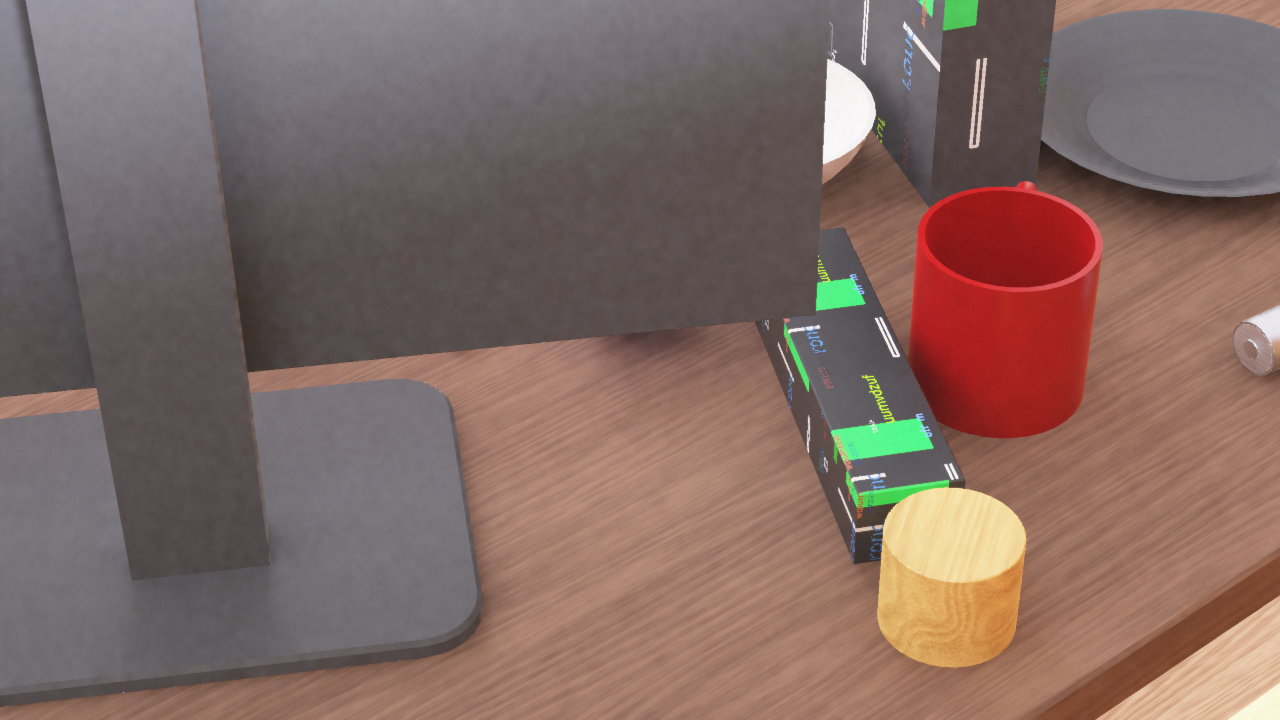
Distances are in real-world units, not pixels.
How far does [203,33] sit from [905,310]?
0.397m

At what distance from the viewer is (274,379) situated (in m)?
1.095

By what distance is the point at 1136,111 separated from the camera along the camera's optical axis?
126.0 cm

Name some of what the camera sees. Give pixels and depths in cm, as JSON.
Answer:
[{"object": "box", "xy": [857, 401], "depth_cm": 101.8}, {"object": "cylinder", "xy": [950, 576], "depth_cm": 92.2}]

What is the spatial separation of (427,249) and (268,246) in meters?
0.060

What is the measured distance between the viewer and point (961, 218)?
107.4 centimetres

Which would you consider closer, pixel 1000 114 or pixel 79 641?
pixel 79 641

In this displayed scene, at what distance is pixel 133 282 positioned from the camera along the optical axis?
890 millimetres

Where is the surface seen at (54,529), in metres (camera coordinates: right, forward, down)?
(-0.240, 1.001, 0.069)

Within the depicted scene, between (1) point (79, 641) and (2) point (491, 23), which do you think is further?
(1) point (79, 641)

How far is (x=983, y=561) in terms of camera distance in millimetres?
929

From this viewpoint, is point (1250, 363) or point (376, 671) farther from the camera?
point (1250, 363)

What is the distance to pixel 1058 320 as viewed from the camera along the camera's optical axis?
1025 millimetres

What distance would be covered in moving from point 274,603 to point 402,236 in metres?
0.157

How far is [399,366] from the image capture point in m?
1.102

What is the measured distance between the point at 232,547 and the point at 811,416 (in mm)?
248

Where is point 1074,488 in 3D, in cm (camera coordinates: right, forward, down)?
(18.3, 103.2, 5.4)

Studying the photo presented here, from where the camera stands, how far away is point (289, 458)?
1.036 metres
